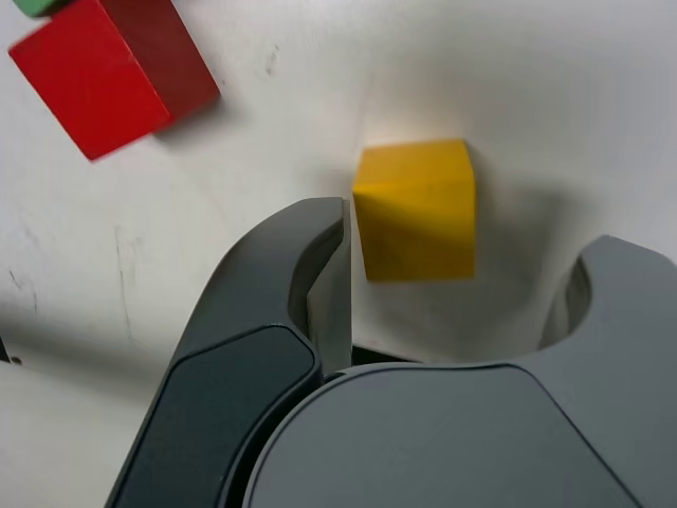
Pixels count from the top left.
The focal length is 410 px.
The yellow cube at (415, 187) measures 4 cm across.
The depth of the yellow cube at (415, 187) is 13 cm.
